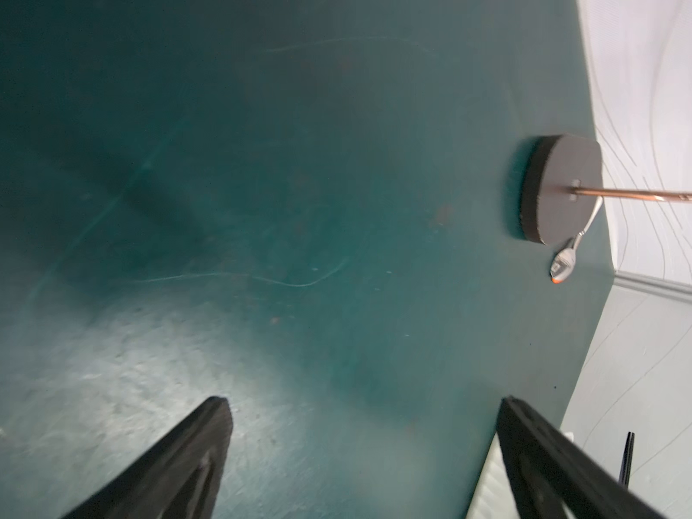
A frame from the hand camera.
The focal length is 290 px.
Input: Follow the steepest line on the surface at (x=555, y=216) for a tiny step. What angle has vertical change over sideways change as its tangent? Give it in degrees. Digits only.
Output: 0
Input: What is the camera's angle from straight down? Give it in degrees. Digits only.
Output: 38
